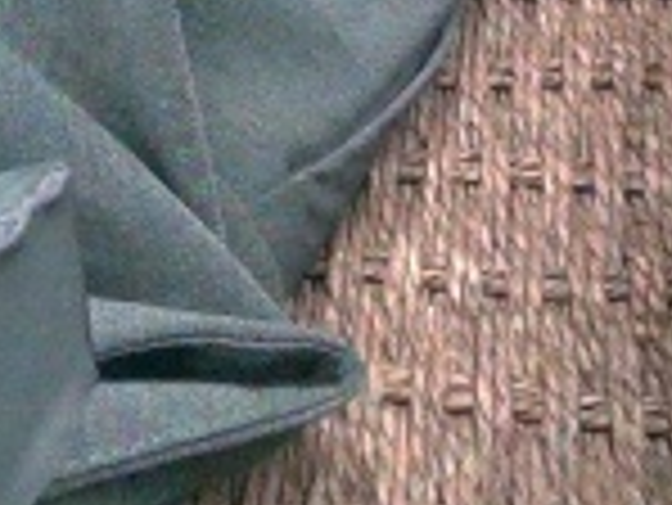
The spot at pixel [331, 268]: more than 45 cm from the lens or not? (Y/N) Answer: N.
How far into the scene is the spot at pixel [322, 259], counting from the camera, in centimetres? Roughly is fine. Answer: Approx. 21 cm.
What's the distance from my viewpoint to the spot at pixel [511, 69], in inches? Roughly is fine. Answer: Approx. 9 in.
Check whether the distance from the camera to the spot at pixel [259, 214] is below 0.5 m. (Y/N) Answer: Y.
